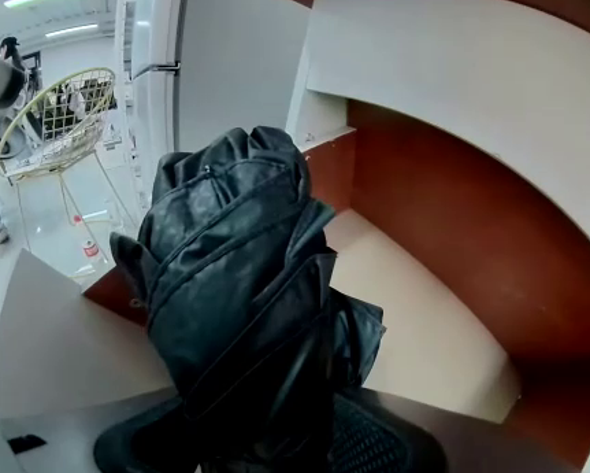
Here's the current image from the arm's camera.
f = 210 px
From where this photo was taken, how far away is the open drawer at pixel <429, 329> in centimetres?
About 16.9 cm
From where this photo was taken, how far away is the folded black umbrella at pixel <234, 287> in centimetres?
About 6.7 cm
From where this photo was taken, how far away is pixel <199, 355> in centimetres?
About 5.9 cm
From where this photo was taken, how far away is pixel <412, 306> in centimetres?
About 18.3 cm
